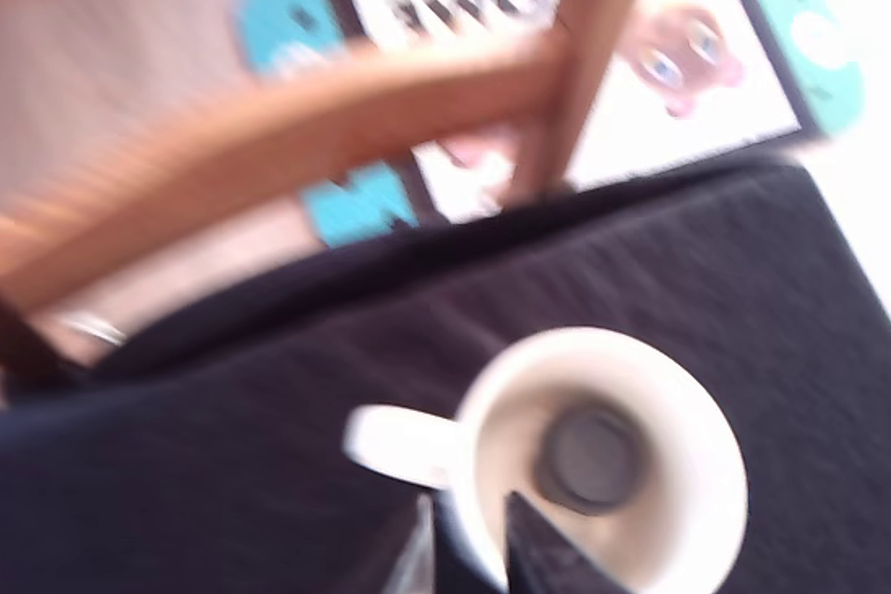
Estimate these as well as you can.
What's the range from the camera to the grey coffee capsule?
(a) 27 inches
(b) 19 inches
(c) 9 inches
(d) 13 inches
(c) 9 inches
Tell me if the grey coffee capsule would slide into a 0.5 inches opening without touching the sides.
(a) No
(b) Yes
(a) No
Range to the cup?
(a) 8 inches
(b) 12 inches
(a) 8 inches
